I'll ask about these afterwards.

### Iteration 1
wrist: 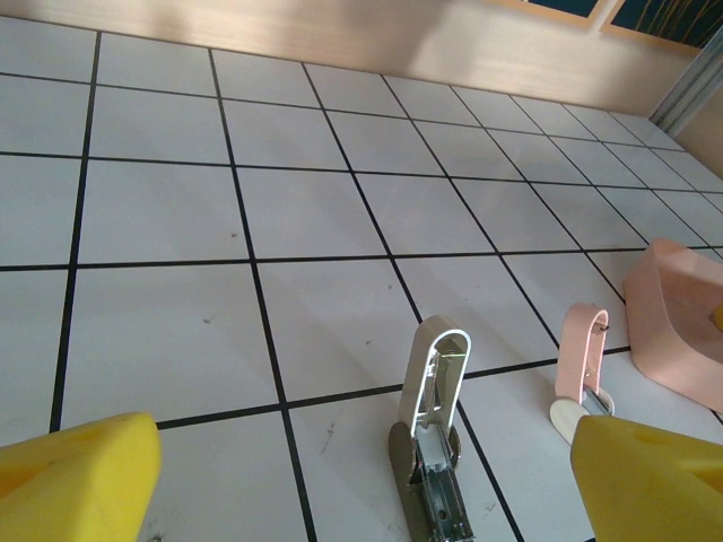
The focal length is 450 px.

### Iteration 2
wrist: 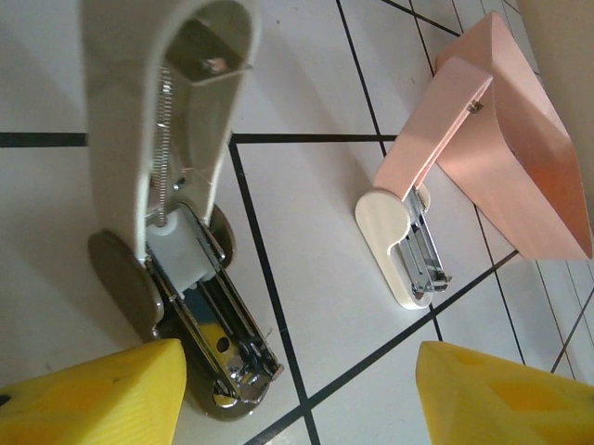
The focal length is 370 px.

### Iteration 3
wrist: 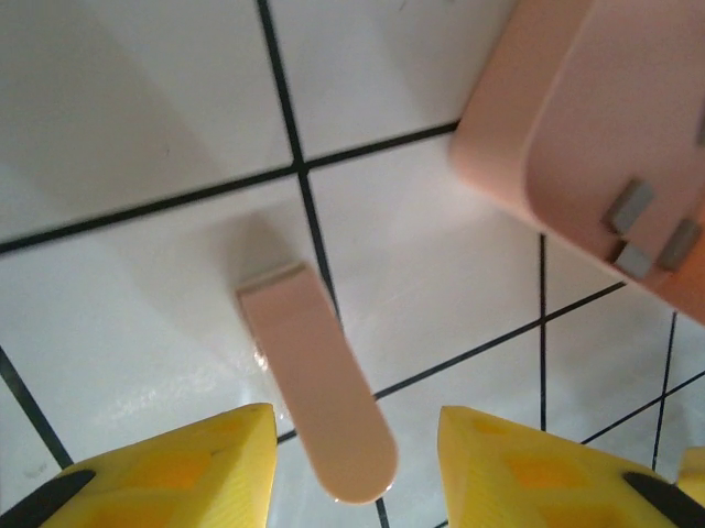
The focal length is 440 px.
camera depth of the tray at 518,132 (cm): 12.0
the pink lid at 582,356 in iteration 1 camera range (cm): 24.2
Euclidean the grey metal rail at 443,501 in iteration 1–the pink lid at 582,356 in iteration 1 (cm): 11.0
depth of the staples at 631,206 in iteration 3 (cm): 19.9
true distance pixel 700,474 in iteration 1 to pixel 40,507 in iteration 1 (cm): 9.7
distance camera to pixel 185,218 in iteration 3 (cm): 13.2
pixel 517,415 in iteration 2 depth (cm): 5.9
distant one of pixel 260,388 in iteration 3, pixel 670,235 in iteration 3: pixel 670,235 in iteration 3
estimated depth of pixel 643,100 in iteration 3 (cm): 18.7
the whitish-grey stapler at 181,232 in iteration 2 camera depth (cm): 8.9
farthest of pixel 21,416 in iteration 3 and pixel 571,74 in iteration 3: pixel 571,74 in iteration 3
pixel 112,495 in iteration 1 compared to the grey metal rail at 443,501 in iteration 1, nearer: pixel 112,495 in iteration 1
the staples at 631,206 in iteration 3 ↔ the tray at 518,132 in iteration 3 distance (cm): 11.4
